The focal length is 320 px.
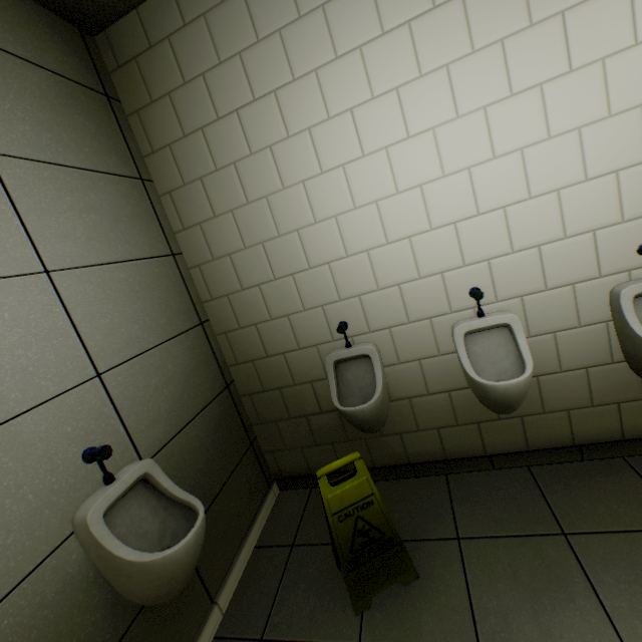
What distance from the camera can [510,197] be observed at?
1.68 metres

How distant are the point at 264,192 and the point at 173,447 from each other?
1.56 meters

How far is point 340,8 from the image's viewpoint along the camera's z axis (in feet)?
5.33

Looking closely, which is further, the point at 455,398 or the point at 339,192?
the point at 455,398

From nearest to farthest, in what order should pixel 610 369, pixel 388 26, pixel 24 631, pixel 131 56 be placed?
pixel 24 631 → pixel 388 26 → pixel 610 369 → pixel 131 56

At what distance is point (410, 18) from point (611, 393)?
7.45ft

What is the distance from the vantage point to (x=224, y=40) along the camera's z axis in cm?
179

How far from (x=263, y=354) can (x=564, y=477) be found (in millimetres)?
2003

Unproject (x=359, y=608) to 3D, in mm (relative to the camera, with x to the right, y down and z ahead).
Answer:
(186, 1382, 1544)

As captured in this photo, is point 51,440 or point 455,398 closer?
point 51,440

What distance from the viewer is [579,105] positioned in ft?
4.99

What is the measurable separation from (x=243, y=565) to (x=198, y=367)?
125cm

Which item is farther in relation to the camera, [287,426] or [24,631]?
[287,426]

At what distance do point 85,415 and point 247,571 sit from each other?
139 cm

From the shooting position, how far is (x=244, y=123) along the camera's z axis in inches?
74.2

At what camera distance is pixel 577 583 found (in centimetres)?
139

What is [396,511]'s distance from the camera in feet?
6.68

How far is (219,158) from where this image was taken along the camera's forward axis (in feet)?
6.47

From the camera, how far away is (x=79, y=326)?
1.43 m

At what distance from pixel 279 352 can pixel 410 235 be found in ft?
3.78

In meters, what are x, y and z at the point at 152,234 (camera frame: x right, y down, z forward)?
(-1.04, -0.54, 1.99)

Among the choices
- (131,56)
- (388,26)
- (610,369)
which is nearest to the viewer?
(388,26)

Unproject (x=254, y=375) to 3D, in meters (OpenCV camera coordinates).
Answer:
(-0.49, 0.40, 2.35)
